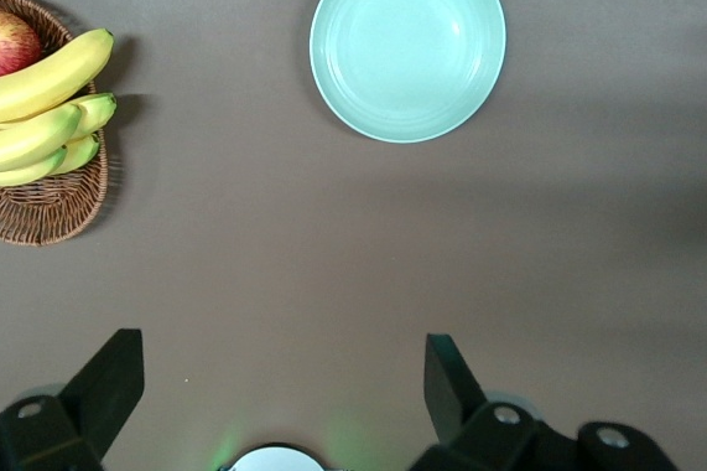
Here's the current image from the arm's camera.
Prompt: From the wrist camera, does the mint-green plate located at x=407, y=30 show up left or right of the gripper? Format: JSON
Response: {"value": "right"}

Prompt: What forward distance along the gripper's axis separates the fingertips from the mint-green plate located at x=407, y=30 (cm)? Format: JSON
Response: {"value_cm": 35.3}

